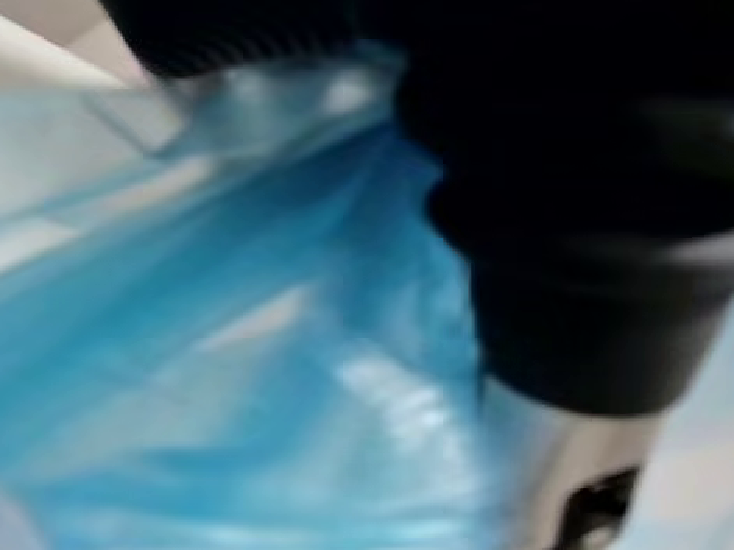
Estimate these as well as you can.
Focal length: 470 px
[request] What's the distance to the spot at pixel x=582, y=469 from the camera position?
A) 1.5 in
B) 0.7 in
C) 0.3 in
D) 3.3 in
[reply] D)
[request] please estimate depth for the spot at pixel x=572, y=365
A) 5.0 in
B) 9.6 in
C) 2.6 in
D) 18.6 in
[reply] C)
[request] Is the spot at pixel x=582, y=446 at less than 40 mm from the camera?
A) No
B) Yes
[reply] A)
